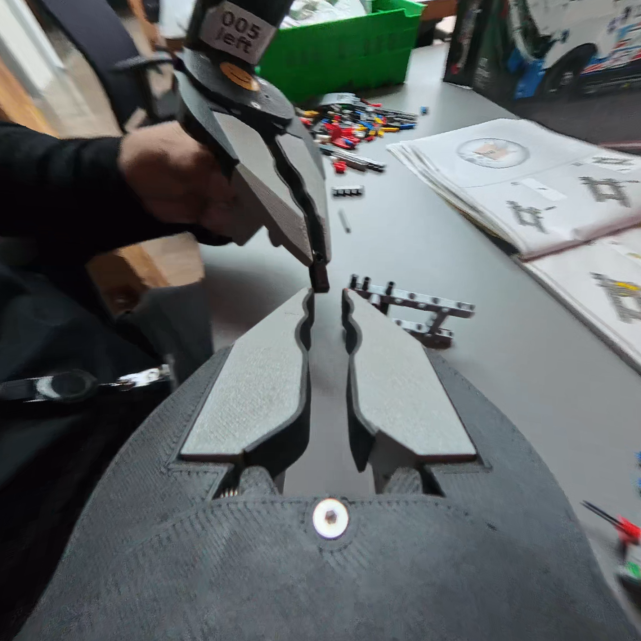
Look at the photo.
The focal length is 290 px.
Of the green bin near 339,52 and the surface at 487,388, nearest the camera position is the surface at 487,388.
